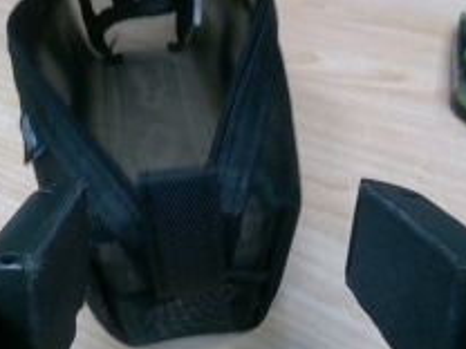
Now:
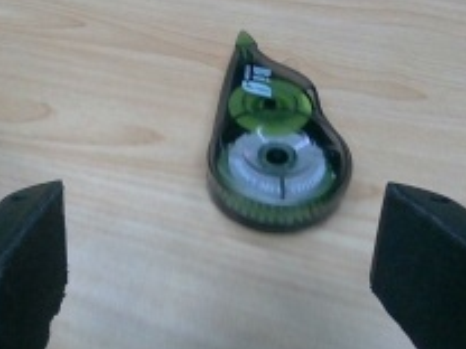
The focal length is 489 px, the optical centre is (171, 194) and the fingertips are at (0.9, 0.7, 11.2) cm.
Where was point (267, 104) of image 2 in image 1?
out of view
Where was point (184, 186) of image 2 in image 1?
[432, 107]
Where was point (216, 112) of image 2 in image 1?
[450, 63]
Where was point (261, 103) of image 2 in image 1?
out of view
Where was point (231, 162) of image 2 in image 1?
out of view
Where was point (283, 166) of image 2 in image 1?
out of view
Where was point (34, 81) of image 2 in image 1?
[298, 40]
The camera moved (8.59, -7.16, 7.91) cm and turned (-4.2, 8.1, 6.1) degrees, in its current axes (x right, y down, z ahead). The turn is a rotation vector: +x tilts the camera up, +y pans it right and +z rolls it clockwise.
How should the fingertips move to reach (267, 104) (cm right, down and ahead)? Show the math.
Match in image 1: out of view, so can't triangulate
Depth: about 18.2 cm
Right of the camera = (x - centre x) * depth / focal length = (267 - 171) * 18.2 / 489 = 3.6 cm
Down from the camera = (y - centre y) * depth / focal length = (104 - 194) * 18.2 / 489 = -3.3 cm
Offset = (right, down, depth) - fingertips = (3.6, -3.3, 18.2) - (0.9, 0.7, 11.2) = (2.7, -4.0, 7.0) cm
Between the fingers? no
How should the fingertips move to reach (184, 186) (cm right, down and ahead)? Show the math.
Match in image 1: (432, 107)
Lens distortion: small
Corrected for the turn = (432, 107) rotated by (4.2, -8.1, -6.1) degrees = (341, 53)
Shift in x = 341 - 184 = 157 px
Pixels from centre = 341 - 171 = 170 px
Depth = (focal length * move right - pixels from centre * move ahead) / shift = (489 * 8.59 - 170 * 7.91) / 157 = (4200.51 - 1344.7) / 157 = 2855.81 / 157 = 18.2 cm
Right of the camera = (x - centre x) * depth / focal length = (184 - 171) * 18.2 / 489 = 0.5 cm
Down from the camera = (y - centre y) * depth / focal length = (186 - 194) * 18.2 / 489 = -0.3 cm
Offset = (right, down, depth) - fingertips = (0.5, -0.3, 18.2) - (0.9, 0.7, 11.2) = (-0.4, -1.0, 7.0) cm
Between the fingers? no
